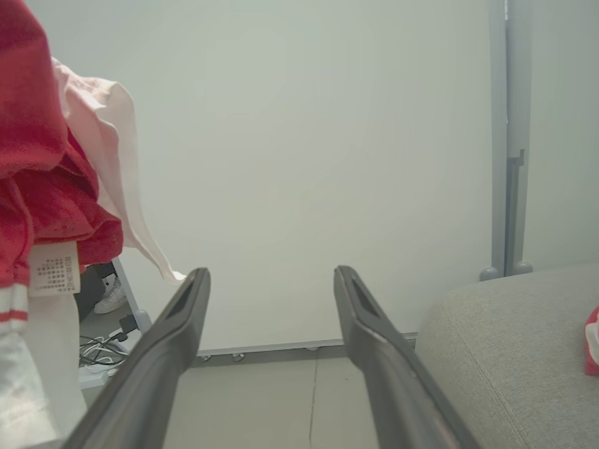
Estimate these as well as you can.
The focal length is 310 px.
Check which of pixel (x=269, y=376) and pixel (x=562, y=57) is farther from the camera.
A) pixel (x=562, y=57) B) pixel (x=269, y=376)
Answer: B
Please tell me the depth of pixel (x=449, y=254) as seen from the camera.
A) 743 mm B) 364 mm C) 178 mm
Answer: A
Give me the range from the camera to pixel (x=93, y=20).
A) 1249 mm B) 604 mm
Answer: B
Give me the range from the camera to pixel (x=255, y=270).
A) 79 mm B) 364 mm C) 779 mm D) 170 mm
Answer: C
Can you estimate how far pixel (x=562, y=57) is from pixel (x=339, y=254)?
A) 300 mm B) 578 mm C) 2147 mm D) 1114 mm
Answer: B
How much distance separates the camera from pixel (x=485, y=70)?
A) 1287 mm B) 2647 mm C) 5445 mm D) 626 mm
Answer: D
